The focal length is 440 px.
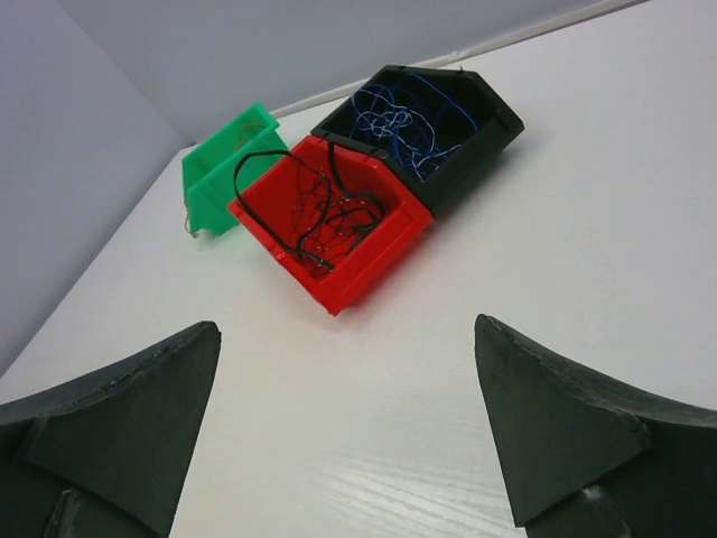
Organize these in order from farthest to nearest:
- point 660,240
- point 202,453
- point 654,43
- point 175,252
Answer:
point 175,252
point 654,43
point 202,453
point 660,240

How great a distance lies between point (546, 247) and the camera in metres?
0.336

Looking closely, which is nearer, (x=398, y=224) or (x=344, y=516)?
(x=344, y=516)

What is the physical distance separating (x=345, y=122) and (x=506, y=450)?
0.429m

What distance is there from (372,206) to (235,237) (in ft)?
0.745

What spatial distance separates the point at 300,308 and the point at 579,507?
0.364 meters

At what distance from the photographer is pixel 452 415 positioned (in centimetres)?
29.0

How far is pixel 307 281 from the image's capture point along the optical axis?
360mm

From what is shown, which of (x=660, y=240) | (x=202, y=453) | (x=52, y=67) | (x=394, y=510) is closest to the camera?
(x=394, y=510)

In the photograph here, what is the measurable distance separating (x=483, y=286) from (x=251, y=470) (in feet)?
0.748

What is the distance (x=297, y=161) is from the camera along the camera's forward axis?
46.9cm

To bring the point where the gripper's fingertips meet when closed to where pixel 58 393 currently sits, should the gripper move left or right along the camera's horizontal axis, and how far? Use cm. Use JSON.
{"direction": "left", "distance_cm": 5.4}

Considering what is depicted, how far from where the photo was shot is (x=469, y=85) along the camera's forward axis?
39.9cm

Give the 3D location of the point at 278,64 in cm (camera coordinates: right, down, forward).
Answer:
(-13.8, -34.8, 73.8)

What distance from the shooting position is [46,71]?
0.752m

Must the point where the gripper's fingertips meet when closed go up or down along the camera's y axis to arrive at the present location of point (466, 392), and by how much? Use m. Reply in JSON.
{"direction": "down", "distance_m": 0.061}

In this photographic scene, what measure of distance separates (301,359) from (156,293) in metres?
0.306

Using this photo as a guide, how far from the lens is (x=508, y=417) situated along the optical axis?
11.6 centimetres

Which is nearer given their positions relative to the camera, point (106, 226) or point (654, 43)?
point (654, 43)

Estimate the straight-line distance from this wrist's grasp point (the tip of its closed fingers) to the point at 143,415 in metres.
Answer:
0.068

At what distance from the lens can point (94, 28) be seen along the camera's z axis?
31.22 inches

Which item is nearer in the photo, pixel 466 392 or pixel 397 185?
pixel 466 392

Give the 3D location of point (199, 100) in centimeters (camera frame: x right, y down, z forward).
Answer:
(-31.5, -33.7, 86.2)

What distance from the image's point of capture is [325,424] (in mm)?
333

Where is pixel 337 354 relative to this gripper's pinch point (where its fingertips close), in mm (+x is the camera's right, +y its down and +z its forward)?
(-14, 50, 221)

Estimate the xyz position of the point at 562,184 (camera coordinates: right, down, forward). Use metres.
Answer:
(0.168, -0.073, 0.366)

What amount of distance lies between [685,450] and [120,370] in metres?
0.103
